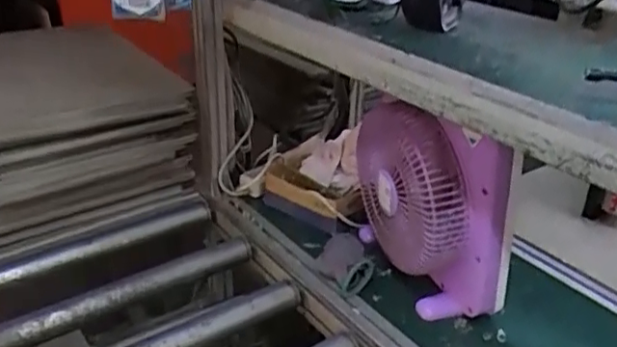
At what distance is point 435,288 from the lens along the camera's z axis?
3.102ft

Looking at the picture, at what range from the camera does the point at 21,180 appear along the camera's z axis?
1036mm

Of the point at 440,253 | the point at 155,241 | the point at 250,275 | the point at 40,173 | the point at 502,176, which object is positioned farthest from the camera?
the point at 250,275

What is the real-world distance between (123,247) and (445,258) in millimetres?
593

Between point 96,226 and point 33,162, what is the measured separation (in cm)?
19.1

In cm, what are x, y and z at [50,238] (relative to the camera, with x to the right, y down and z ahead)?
(-46.4, 11.7, 111.0)

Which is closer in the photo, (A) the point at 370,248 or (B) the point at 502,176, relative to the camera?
(B) the point at 502,176

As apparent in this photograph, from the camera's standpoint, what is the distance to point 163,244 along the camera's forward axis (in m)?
1.198

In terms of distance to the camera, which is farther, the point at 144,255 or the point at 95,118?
the point at 144,255

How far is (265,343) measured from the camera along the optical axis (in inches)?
55.86

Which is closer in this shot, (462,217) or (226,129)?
(462,217)

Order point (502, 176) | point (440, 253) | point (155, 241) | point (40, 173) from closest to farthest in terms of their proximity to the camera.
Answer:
point (502, 176) → point (440, 253) → point (40, 173) → point (155, 241)

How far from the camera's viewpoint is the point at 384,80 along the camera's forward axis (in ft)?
2.628

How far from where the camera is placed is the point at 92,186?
1.150m

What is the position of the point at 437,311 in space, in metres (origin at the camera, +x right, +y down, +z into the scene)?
(0.195, 0.209, 0.932)

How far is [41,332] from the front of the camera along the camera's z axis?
35.84 inches

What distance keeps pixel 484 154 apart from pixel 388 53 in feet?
0.613

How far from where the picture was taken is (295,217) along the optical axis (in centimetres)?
113.8

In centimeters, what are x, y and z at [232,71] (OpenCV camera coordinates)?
(-17.2, -23.2, 140.4)

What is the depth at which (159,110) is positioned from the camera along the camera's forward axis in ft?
3.491

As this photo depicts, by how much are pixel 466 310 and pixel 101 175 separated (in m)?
0.695

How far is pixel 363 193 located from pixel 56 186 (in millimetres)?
533

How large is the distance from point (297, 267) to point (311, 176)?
0.239 meters
